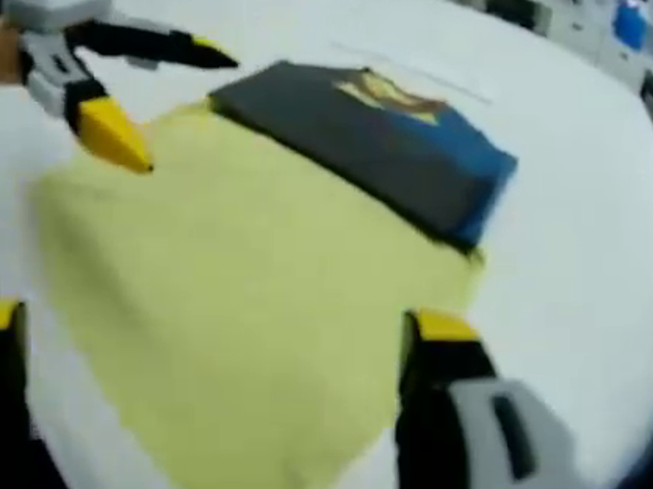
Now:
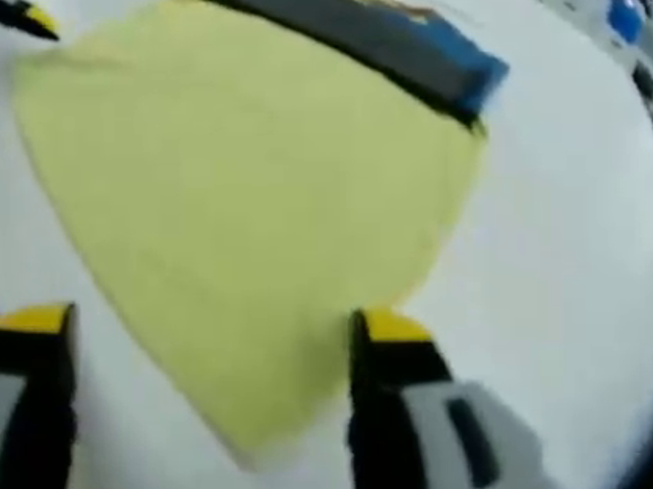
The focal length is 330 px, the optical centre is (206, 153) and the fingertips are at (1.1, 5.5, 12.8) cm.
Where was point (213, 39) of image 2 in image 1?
[219, 167]
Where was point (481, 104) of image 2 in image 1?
[482, 225]
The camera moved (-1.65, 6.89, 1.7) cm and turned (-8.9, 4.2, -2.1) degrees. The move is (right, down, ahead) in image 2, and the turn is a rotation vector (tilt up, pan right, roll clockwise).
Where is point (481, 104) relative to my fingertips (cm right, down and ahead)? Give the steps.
Match in image 1: (482, 225)
Lens distortion: too large to triangulate
Depth by eye ≈ 18.6 cm
Right of the camera ≈ 21.1 cm
Down from the camera ≈ -3.8 cm
From the fingertips = (right, down, depth) - fingertips = (21.1, -3.8, 18.6) - (1.1, 5.5, 12.8) = (20.0, -9.3, 5.8) cm
Between the fingers? no
